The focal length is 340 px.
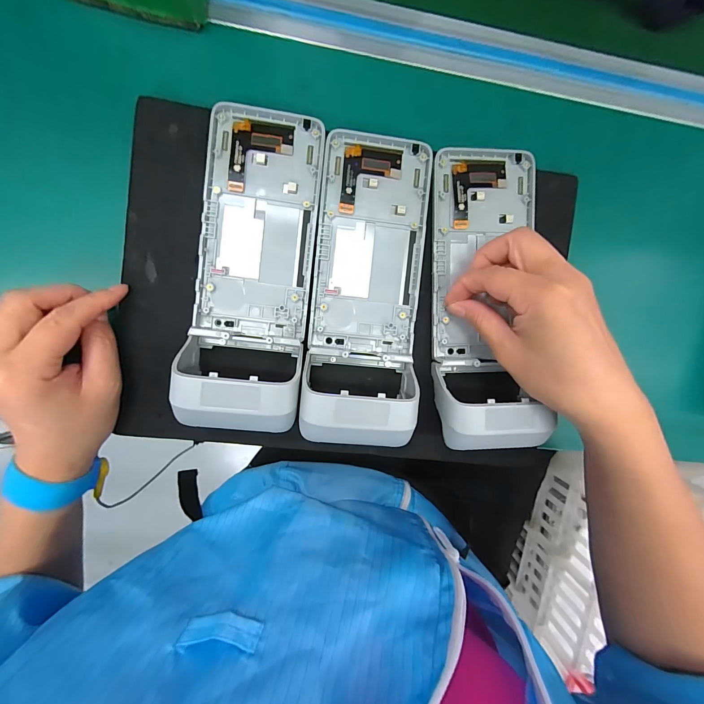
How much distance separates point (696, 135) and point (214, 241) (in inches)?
17.32

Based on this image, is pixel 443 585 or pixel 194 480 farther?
pixel 194 480

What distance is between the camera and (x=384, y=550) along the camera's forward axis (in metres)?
0.210

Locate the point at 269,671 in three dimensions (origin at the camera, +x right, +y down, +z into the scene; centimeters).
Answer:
(-3.6, 14.1, 14.9)

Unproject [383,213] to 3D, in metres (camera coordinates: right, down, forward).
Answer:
(0.024, -0.107, 0.260)

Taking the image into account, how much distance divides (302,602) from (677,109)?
488mm

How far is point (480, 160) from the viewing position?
0.879 feet

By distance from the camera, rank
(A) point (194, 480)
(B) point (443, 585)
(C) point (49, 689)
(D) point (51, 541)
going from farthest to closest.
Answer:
(A) point (194, 480)
(D) point (51, 541)
(B) point (443, 585)
(C) point (49, 689)

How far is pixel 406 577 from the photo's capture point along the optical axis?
197mm

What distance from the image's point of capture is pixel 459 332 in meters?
0.274

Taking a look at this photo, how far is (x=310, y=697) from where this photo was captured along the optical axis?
5.73 inches

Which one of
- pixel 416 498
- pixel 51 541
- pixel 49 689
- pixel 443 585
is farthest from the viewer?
pixel 416 498

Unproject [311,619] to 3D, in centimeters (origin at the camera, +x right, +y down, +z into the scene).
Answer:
(-2.0, 13.4, 16.9)

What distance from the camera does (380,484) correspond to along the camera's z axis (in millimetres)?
379

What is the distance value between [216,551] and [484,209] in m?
0.311

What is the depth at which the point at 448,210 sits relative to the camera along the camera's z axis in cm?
26.4

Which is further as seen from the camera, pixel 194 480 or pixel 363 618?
pixel 194 480

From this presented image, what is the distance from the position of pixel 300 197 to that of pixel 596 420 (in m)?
0.248

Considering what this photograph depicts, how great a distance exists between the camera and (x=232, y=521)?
0.234m

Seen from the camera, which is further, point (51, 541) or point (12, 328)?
point (51, 541)

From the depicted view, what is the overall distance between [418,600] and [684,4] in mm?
474

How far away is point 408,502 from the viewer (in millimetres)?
364

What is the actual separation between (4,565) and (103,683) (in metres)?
0.150
